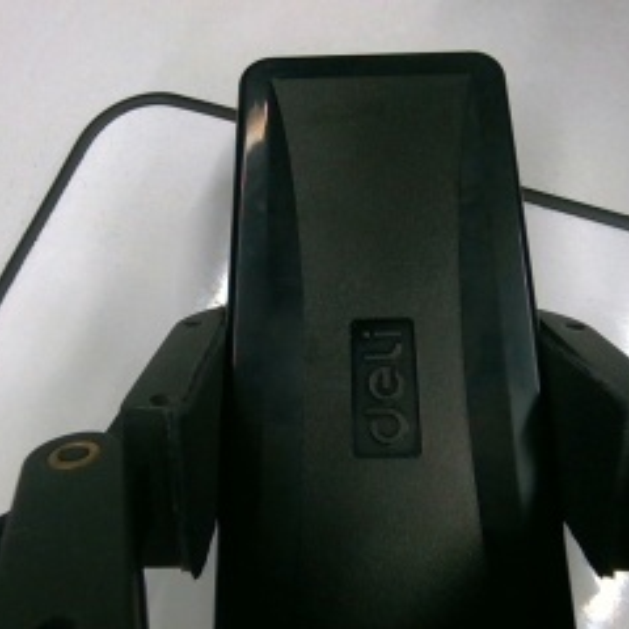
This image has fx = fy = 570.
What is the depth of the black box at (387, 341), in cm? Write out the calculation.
Physical size: about 4.3 cm
Edge pixels: (232, 344), (533, 339)
Apparent size = sqrt((533 - 232)^2 + (344 - 339)^2) = 301 px
Depth = focal length * physical size / apparent size = 570 * 4.3 / 301 = 8.1 cm
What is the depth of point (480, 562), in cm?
7.3
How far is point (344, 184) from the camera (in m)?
0.089
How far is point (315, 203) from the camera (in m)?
0.088
